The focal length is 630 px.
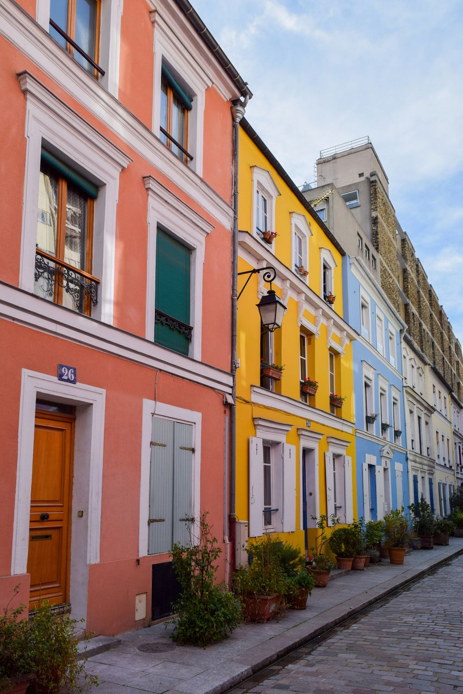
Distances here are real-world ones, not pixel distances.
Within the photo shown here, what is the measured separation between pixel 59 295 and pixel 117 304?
92 centimetres

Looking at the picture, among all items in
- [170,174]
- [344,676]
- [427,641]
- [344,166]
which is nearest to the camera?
[344,676]

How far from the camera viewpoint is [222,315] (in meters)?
10.7

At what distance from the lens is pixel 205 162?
10.6 metres

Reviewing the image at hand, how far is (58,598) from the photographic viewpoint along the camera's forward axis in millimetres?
6820

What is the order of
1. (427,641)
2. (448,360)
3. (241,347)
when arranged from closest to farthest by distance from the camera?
(427,641)
(241,347)
(448,360)

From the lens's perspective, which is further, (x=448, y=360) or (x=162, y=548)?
(x=448, y=360)

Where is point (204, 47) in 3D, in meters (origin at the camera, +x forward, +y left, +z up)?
(10.32, 0.43, 4.88)

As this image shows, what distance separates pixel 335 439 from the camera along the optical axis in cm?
1612

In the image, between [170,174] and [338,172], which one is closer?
[170,174]

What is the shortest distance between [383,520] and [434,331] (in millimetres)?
24331

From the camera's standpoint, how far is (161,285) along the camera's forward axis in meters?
9.17

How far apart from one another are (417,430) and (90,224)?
24.6m

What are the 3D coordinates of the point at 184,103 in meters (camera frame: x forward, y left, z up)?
(10.37, 0.77, 3.98)

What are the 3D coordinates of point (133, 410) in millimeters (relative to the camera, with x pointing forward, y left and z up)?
(8031, 1248, -802)

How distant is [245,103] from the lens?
38.4 feet

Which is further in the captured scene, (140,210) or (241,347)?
(241,347)

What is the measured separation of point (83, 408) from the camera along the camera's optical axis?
7.35 m

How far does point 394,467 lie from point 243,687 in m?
18.1

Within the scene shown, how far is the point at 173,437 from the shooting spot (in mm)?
8914

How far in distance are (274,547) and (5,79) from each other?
7028mm

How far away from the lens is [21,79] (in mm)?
6637

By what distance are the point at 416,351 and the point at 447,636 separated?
23737mm
